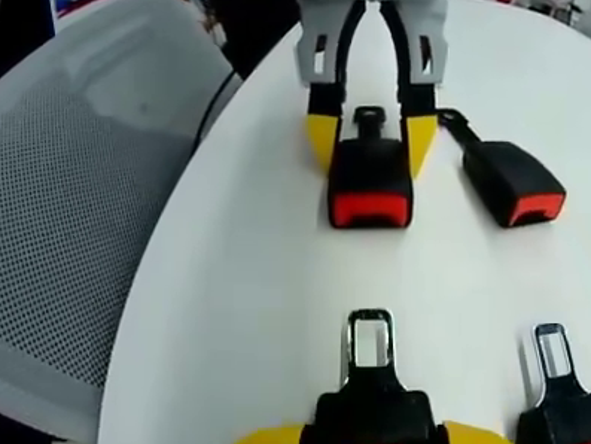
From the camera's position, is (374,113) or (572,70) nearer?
(374,113)

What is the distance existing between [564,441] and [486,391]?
51mm

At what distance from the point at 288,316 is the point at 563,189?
197 mm

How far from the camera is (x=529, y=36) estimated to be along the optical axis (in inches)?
21.60

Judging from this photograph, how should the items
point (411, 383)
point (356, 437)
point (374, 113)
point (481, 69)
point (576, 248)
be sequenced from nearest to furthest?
1. point (356, 437)
2. point (411, 383)
3. point (576, 248)
4. point (374, 113)
5. point (481, 69)

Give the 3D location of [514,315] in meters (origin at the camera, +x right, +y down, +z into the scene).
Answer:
(0.120, 0.049, 0.139)

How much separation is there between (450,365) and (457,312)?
31 millimetres

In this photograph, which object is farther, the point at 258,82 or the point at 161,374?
the point at 258,82

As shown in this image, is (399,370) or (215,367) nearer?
(399,370)

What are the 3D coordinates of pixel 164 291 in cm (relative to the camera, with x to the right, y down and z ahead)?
(-9.0, 4.2, 19.7)

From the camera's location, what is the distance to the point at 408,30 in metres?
0.176

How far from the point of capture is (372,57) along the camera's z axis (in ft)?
1.357

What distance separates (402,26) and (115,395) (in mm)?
299

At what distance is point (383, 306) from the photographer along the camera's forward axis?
0.161 m

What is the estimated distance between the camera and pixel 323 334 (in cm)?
15.7

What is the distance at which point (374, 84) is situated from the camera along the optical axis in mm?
344

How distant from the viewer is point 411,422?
9.5cm

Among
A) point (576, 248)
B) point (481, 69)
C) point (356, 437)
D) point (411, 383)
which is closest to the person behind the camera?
point (356, 437)

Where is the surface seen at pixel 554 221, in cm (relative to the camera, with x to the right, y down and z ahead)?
(18.5, -0.8, 17.4)

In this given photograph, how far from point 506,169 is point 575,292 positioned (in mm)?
95

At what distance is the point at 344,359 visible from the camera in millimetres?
145

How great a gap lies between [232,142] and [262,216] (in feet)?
0.377

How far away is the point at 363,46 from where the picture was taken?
1.496 ft
